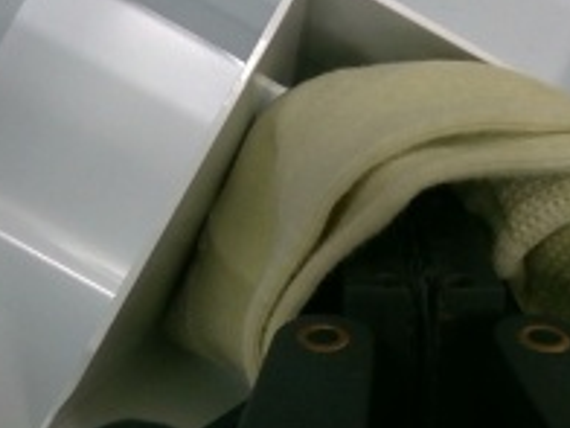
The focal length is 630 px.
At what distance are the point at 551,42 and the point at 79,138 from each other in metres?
0.109

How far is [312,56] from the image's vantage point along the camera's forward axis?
0.402 feet

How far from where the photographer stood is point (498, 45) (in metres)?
0.140

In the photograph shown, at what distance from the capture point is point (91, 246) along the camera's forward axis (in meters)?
0.144

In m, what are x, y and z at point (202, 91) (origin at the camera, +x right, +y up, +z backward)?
(-0.018, 0.027, -0.143)

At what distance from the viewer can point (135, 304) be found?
100mm

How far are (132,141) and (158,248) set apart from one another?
5.4cm

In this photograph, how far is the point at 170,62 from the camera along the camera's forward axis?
0.143m

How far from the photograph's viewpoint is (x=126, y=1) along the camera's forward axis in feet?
0.469

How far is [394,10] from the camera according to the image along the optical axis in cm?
8.5

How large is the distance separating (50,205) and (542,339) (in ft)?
0.366

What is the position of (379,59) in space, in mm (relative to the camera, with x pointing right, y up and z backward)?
(17, 27, -110)

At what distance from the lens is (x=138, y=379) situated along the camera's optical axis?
0.104 meters

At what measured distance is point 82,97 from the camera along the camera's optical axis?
14.4 centimetres

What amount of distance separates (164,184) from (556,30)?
0.096 meters

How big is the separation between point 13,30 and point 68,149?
1.15 inches

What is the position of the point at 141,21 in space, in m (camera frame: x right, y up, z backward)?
(-0.032, 0.043, -0.143)
